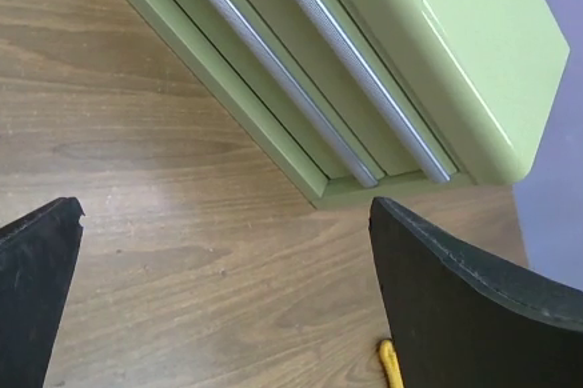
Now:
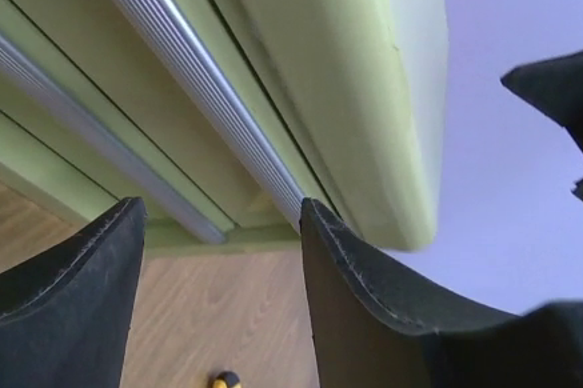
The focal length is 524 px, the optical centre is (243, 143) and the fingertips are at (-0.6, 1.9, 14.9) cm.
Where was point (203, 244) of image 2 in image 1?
[361, 188]
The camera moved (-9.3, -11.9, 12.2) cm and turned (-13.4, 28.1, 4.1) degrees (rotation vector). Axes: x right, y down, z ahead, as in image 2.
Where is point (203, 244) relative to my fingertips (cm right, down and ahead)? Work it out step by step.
Same point in image 1: (361, 188)
Lens distortion: small
With the camera's turn undone = (361, 188) rotated by (13.4, -28.1, -4.1) degrees = (96, 63)
Shift in y = 63 - 244 = -181 px
Pixels from centre = 63 - 143 = -80 px
Depth = (focal length * move down - pixels from centre * move ahead) / shift = (524 * (-11.9) - (-80) * 12.2) / (-181) = (-6235.6 - (-976)) / (-181) = -5259.6 / (-181) = 29.1 cm
Right of the camera = (x - centre x) * depth / focal length = (203 - 243) * 29.1 / 524 = -2.2 cm
Down from the camera = (y - centre y) * depth / focal length = (244 - 143) * 29.1 / 524 = 5.6 cm
Offset = (right, down, depth) - fingertips = (-2.2, 5.6, 29.1) - (-0.6, 1.9, 14.9) = (-1.6, 3.7, 14.2) cm
Between the fingers? no
